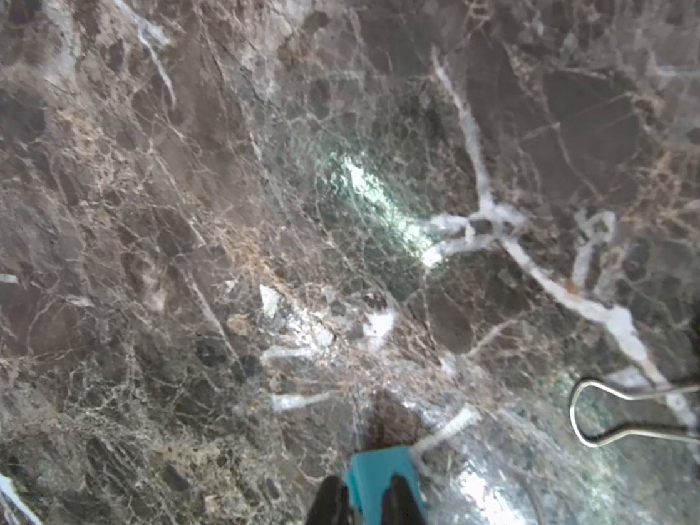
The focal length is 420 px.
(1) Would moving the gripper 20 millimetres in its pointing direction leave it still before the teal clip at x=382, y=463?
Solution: yes
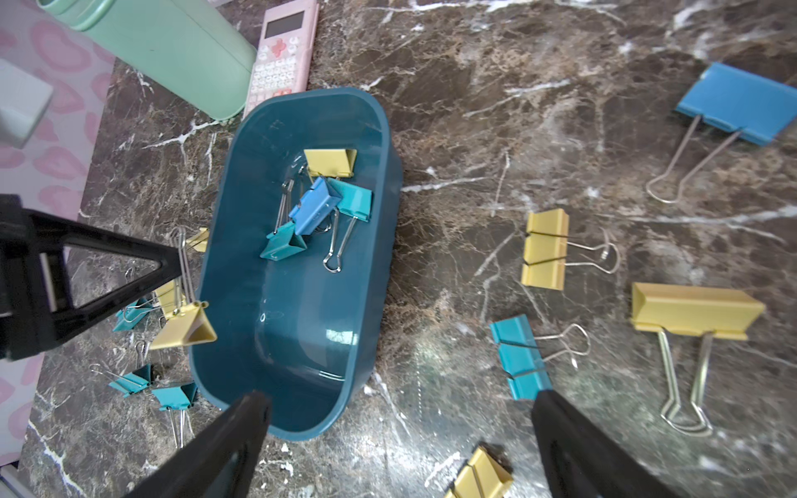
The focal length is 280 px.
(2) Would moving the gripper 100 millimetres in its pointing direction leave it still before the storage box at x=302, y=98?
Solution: yes
